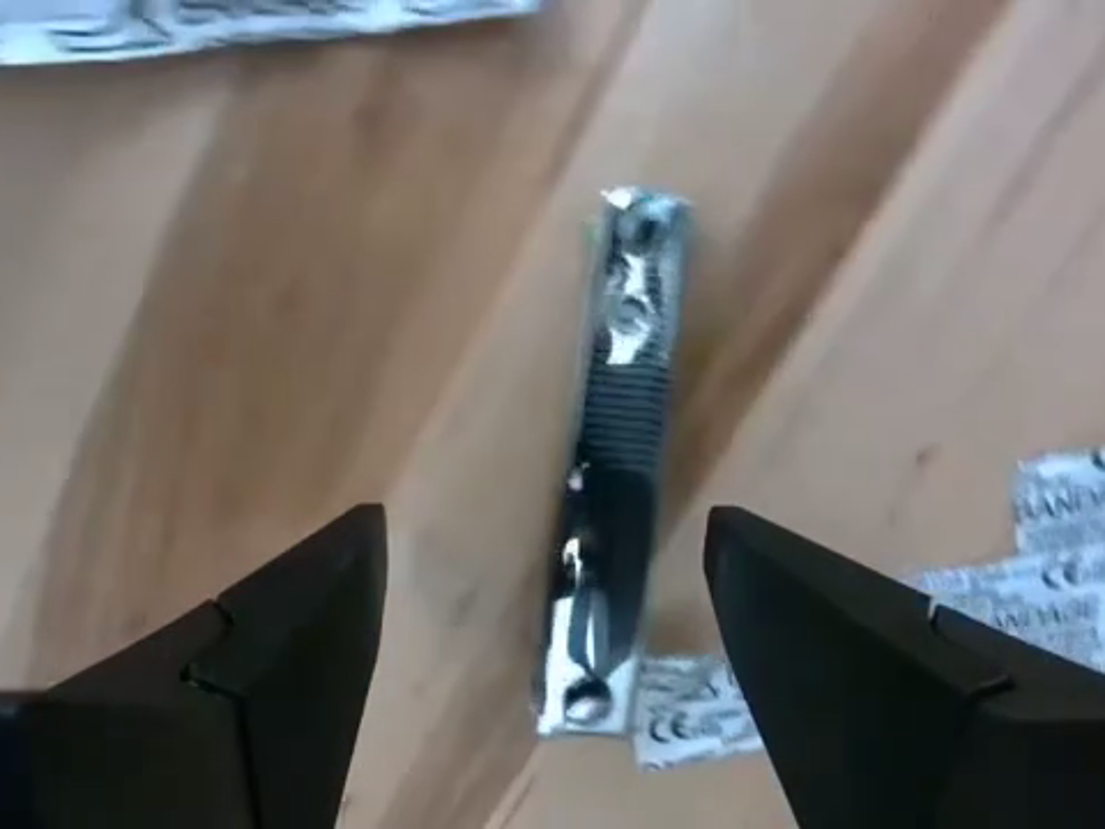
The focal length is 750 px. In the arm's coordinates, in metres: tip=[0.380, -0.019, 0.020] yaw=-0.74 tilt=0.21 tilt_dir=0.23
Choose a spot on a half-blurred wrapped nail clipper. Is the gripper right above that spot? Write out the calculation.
Half-blurred wrapped nail clipper: pixel (618, 438)
Spot straight below the gripper: (536, 532)
Error right in the picture ≈ 0.010 m
Error up in the picture ≈ 0.016 m
Picture right, in the arm's axes = (cos(yaw), sin(yaw)) = (cos(-0.74), sin(-0.74)) = (0.738, -0.674)
Picture up, in the arm's axes = (-sin(yaw), cos(yaw)) = (0.674, 0.738)
Move = error right × picture right + error up × picture up = 0.010 × (0.738, -0.674) + 0.016 × (0.674, 0.738) = (0.018, 0.005) m
New position = tip + move = (0.380, -0.019) + (0.018, 0.005) = (0.398, -0.014) m
Length of the move = √(0.018² + 0.005²) = 0.019 m
Lined up (within 0.02 m)? 0.019 < 0.02, so yes
